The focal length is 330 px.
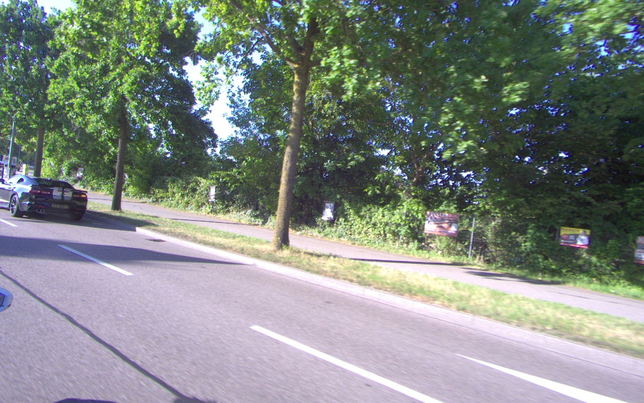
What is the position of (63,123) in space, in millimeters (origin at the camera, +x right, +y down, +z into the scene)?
(-14776, -4762, 18799)

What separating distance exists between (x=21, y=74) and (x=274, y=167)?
1448 cm

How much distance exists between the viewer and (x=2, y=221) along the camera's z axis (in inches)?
376

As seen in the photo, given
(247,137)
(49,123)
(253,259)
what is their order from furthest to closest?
1. (49,123)
2. (247,137)
3. (253,259)

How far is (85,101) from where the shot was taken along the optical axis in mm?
13291

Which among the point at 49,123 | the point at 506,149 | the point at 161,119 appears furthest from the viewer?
the point at 49,123

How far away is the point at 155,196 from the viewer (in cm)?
2244

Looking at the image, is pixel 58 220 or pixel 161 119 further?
pixel 161 119

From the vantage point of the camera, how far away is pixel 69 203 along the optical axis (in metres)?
10.6

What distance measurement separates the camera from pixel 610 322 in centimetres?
628

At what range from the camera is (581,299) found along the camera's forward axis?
26.8 ft

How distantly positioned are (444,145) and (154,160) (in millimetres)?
21553

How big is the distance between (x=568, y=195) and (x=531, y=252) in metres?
2.52

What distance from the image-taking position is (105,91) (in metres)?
13.6

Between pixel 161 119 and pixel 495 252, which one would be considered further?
pixel 161 119

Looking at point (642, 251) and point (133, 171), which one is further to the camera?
point (133, 171)

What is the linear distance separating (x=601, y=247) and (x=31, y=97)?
91.7 ft

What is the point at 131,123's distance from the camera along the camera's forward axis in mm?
13557

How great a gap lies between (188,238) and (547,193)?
42.0 ft

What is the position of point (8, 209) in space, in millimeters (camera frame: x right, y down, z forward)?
(-10497, -41, 11018)

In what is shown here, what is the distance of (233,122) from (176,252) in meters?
8.77

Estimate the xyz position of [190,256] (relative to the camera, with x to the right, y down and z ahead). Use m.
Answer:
(-3.33, 1.11, 8.31)

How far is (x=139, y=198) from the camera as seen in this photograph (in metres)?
23.5
